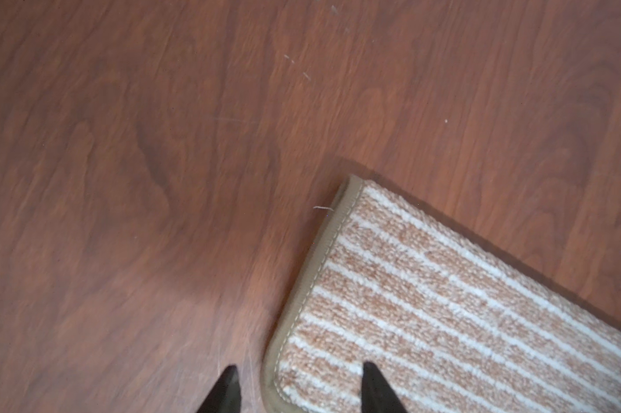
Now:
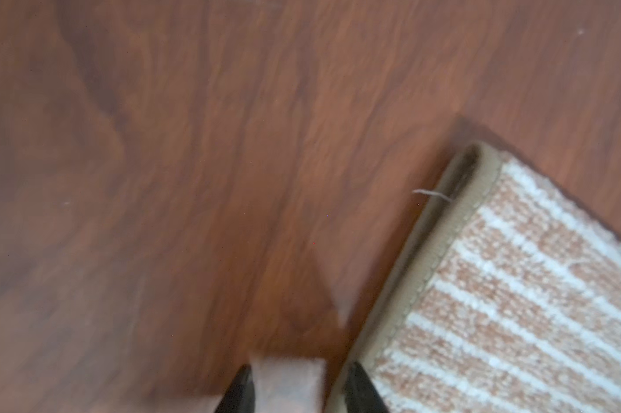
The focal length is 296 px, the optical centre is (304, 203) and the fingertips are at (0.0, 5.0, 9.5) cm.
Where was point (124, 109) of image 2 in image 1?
[170, 183]
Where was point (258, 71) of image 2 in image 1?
[245, 157]
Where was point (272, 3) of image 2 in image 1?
[252, 121]
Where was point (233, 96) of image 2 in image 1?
[231, 172]
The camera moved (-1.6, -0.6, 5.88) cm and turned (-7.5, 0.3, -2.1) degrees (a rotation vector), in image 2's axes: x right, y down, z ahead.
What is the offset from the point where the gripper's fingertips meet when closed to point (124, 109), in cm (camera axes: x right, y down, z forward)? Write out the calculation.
Match in image 1: (170, 183)
Lens distortion: small
Corrected for the turn = (170, 183) rotated by (7.5, -0.3, 2.1) degrees = (167, 138)
Shift in x = 167 - 124 = 43 px
Pixels from centre = 167 - 304 = -137 px
Depth = (focal length · move right - pixels from centre · move ahead) / shift = (296 · (-1.6) - (-137) · 5.88) / 43 = (-473.6 - (-805.56)) / 43 = 331.96 / 43 = 7.7 cm
Right of the camera ≈ -4.7 cm
Down from the camera ≈ -2.3 cm
From the fingertips = (right, down, depth) - fingertips = (-4.7, -2.3, 7.7) - (0.0, 5.0, 9.5) = (-4.7, -7.3, -1.8) cm
Between the fingers? no
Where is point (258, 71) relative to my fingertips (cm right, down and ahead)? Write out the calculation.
Match in image 1: (245, 157)
Lens distortion: small
Corrected for the turn = (245, 157) rotated by (7.5, -0.3, 2.1) degrees = (244, 114)
Shift in y = 114 - 71 = 43 px
Pixels from centre = 114 - 203 = -89 px
Depth = (focal length · move down - pixels from centre · move ahead) / shift = (296 · (-0.6) - (-89) · 5.88) / 43 = (-177.6 - (-523.32)) / 43 = 345.72 / 43 = 8.0 cm
Right of the camera ≈ -1.2 cm
Down from the camera ≈ -3.4 cm
From the fingertips = (right, down, depth) - fingertips = (-1.2, -3.4, 8.0) - (0.0, 5.0, 9.5) = (-1.2, -8.4, -1.5) cm
Between the fingers? no
